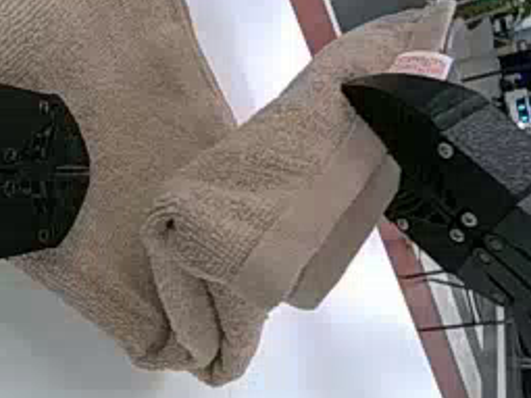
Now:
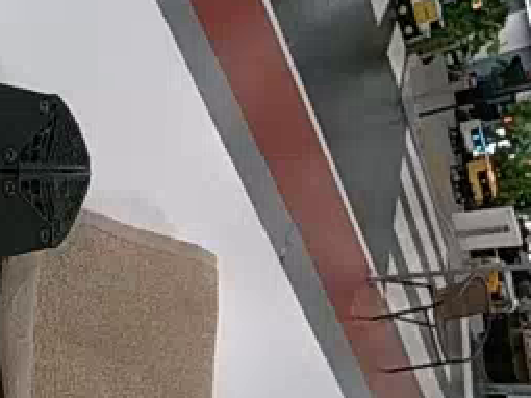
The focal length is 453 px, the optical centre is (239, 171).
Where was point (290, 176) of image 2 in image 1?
hidden
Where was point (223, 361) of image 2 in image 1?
hidden
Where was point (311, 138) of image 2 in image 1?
hidden
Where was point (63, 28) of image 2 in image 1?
out of view
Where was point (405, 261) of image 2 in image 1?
hidden
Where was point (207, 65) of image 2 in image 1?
hidden
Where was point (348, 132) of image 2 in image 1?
hidden
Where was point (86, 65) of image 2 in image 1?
out of view
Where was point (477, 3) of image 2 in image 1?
out of view
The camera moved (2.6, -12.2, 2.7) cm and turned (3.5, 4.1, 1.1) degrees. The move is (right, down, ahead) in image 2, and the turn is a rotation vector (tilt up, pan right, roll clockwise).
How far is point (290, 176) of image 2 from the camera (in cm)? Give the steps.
Same point in image 1: hidden, so can't triangulate
Depth ≈ 256.3 cm
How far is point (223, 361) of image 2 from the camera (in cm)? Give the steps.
Same point in image 1: hidden, so can't triangulate
Depth ≈ 37.0 cm
